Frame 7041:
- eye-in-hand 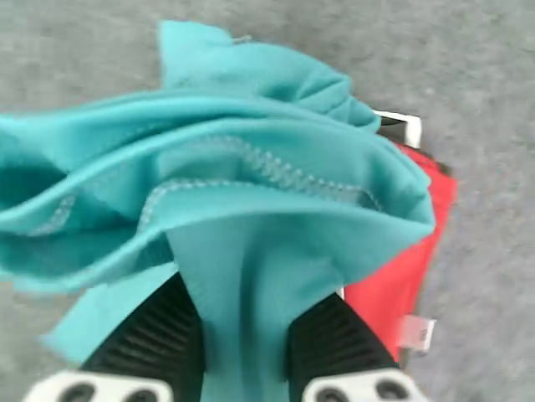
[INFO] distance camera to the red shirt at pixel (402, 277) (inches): 7.7
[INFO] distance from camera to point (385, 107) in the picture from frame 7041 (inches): 10.8
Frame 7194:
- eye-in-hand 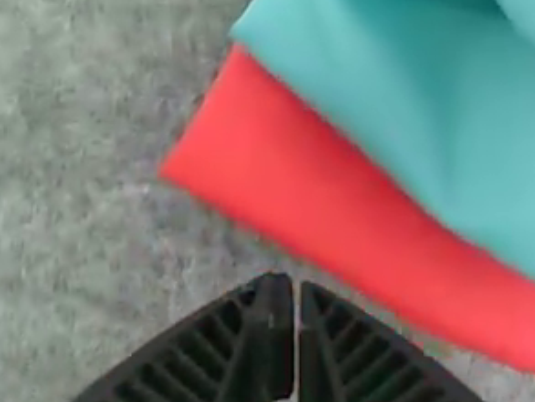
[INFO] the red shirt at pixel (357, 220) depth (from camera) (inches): 9.0
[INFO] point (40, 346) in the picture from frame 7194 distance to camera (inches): 10.2
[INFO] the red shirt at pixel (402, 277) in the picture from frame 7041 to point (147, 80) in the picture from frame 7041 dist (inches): 7.7
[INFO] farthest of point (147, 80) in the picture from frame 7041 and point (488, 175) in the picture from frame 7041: point (488, 175) in the picture from frame 7041
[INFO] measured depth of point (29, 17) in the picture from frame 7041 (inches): 9.3
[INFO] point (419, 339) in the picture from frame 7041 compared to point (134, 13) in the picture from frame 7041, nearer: point (419, 339) in the picture from frame 7041
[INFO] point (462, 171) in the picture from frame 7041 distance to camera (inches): 11.0
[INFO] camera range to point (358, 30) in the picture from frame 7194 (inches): 8.2
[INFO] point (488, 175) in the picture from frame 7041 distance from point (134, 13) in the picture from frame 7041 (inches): 10.8
